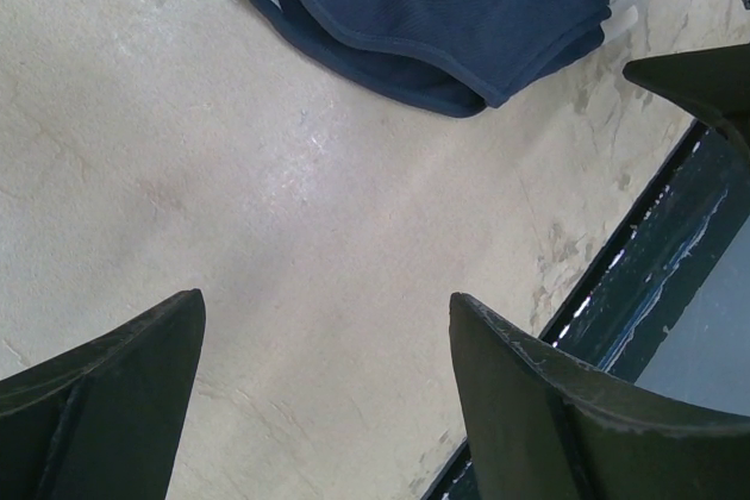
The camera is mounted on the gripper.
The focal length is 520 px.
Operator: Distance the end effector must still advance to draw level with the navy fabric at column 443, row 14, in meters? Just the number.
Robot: 0.166
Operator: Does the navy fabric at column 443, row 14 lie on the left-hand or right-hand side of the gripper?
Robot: right
